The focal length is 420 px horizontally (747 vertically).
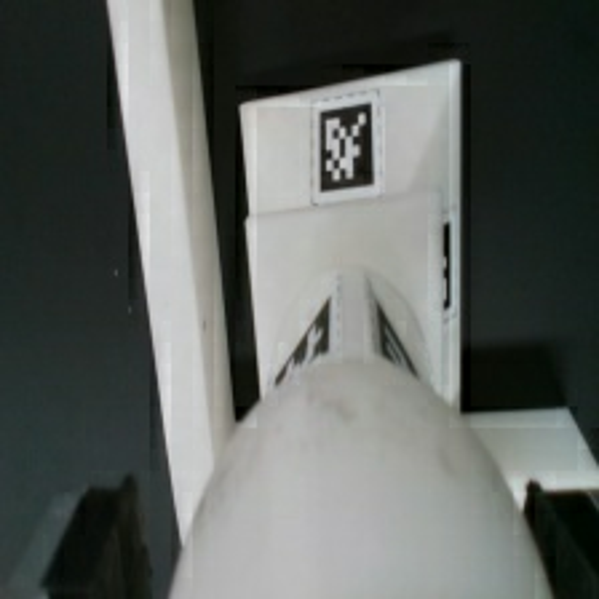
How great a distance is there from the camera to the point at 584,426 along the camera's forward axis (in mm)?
183

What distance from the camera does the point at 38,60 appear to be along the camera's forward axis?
18.9 cm

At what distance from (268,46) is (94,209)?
9.4cm

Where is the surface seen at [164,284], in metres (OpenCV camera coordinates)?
(-0.055, -0.002, 0.165)

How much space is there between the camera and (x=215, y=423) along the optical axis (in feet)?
0.600

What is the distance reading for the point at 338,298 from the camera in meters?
0.100

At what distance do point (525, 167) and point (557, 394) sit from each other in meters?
0.059

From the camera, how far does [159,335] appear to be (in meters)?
0.169

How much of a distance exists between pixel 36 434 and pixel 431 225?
21.7 cm

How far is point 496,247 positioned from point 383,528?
0.489 feet

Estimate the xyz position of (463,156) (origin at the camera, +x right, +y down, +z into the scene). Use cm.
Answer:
(6.4, -3.1, 17.1)

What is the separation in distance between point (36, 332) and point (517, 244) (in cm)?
22.8

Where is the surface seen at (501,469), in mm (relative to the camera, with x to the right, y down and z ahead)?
(76, 38, 164)

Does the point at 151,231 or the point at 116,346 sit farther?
the point at 116,346

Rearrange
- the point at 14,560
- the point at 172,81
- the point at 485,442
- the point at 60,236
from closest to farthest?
the point at 172,81, the point at 485,442, the point at 60,236, the point at 14,560

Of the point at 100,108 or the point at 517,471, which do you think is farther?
the point at 100,108

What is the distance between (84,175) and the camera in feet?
0.642

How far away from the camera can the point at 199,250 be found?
169 mm

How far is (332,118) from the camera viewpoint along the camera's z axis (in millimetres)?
163

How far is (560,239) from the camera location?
6.74 inches

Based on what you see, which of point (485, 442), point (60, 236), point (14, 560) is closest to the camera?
point (485, 442)

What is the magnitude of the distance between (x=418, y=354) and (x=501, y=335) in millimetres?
88

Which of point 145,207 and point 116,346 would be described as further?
point 116,346
